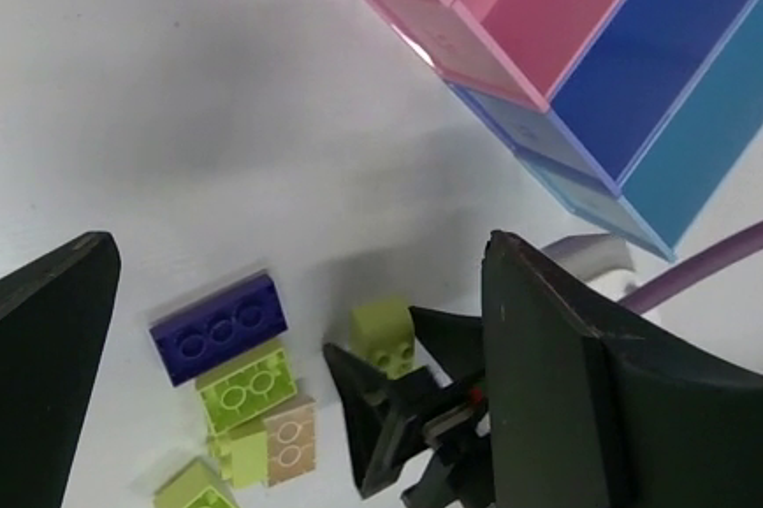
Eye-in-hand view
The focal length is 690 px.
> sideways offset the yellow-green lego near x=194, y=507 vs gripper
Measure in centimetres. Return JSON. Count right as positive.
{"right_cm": -5.0}
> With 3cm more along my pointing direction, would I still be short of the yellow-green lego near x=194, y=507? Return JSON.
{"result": false}
